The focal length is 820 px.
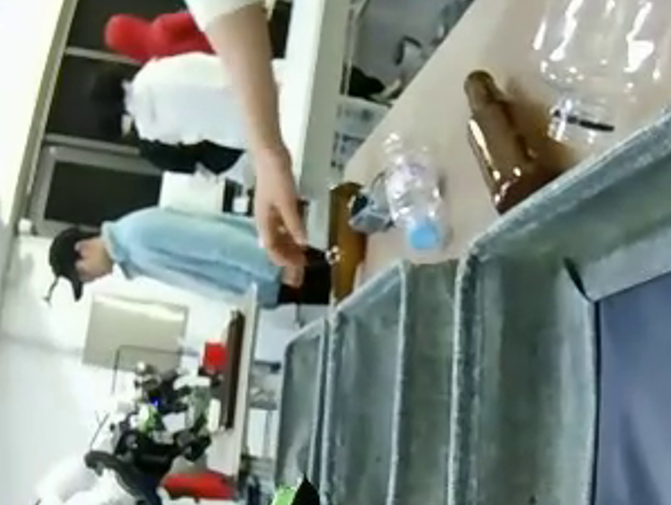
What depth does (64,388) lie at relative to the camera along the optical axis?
5626mm

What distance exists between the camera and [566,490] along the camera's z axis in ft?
1.560

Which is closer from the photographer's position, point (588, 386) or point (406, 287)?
point (588, 386)

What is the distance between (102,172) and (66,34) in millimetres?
1027

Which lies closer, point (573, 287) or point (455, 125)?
point (573, 287)

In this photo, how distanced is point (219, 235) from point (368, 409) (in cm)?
189.5

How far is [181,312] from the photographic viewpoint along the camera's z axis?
597.7 centimetres

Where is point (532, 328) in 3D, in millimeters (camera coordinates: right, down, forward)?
(124, 48, 508)

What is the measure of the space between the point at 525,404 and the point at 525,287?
0.242 feet

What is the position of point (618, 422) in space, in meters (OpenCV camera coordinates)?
(0.161, 0.097, 0.444)

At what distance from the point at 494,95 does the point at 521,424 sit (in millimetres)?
276

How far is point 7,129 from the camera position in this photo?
17.338 ft

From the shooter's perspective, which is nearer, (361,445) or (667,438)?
(667,438)

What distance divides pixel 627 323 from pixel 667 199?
9.2 cm

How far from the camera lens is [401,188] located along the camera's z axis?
2.887 ft

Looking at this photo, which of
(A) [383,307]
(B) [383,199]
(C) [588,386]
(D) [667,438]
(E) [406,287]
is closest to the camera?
(D) [667,438]

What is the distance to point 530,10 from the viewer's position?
66.6cm

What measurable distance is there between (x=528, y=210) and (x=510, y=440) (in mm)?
153

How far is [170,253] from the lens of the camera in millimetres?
2711

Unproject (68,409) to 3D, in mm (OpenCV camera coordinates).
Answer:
(-1909, 1108, 5591)

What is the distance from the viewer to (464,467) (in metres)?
0.476

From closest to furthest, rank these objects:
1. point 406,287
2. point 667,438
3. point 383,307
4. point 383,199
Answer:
point 667,438, point 406,287, point 383,307, point 383,199

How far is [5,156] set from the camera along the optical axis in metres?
5.291
